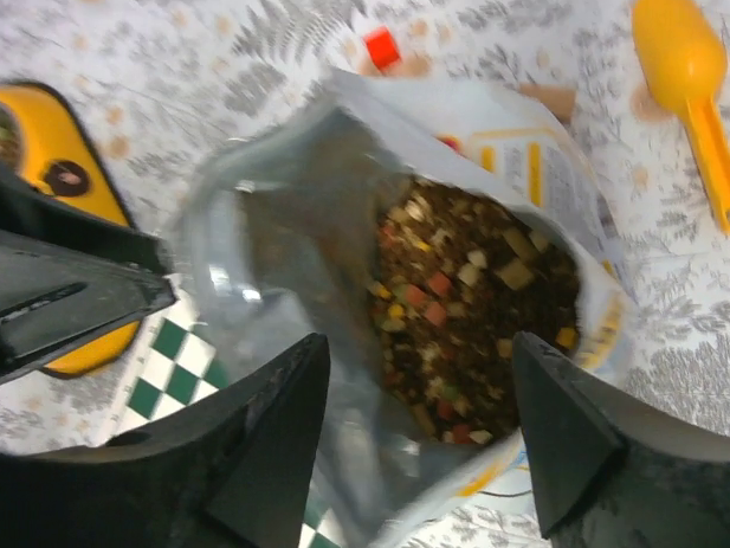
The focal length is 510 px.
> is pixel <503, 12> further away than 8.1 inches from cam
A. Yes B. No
A
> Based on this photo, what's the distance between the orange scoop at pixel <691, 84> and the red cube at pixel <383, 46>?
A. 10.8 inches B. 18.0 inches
A
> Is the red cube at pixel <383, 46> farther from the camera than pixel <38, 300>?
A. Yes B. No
A
